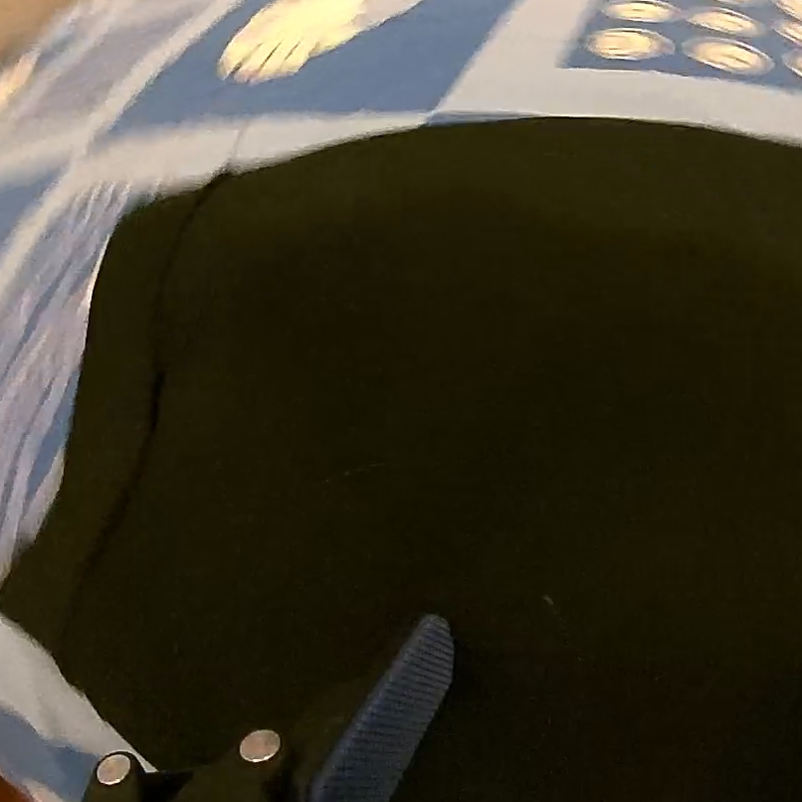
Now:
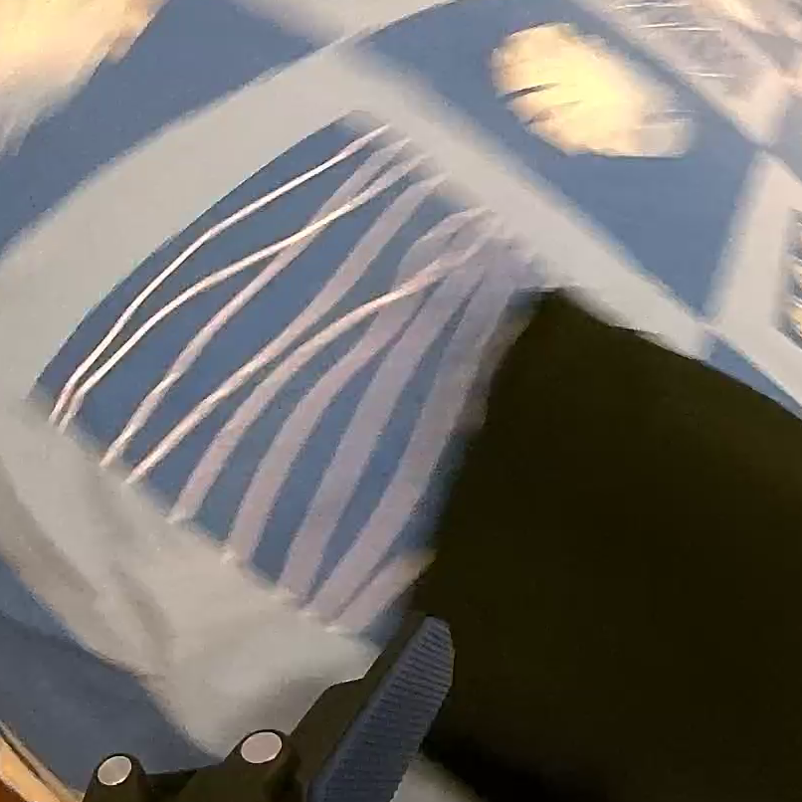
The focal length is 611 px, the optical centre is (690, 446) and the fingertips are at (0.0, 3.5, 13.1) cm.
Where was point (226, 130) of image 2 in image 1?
[2, 271]
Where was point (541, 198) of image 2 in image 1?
[239, 127]
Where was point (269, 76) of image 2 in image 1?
[28, 213]
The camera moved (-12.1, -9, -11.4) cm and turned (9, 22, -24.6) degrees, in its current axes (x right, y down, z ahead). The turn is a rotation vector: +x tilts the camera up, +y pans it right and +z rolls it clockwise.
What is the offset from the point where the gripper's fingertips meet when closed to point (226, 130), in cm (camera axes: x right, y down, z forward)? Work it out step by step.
Match in image 1: (2, 271)
Lens distortion: too large to triangulate
Depth ≈ 14.7 cm
Right of the camera ≈ -16.4 cm
Down from the camera ≈ -11.2 cm
Offset = (right, down, depth) - fingertips = (-16.4, -11.2, 14.7) - (0.0, 3.5, 13.1) = (-16.4, -14.7, 1.6) cm
Between the fingers? no
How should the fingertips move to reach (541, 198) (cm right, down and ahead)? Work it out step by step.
Match in image 1: (239, 127)
Lens distortion: too large to triangulate
Depth ≈ 24.9 cm
Right of the camera ≈ -6.6 cm
Down from the camera ≈ -11.0 cm
Offset = (right, down, depth) - fingertips = (-6.6, -11.0, 24.9) - (0.0, 3.5, 13.1) = (-6.6, -14.5, 11.8) cm
Between the fingers? no
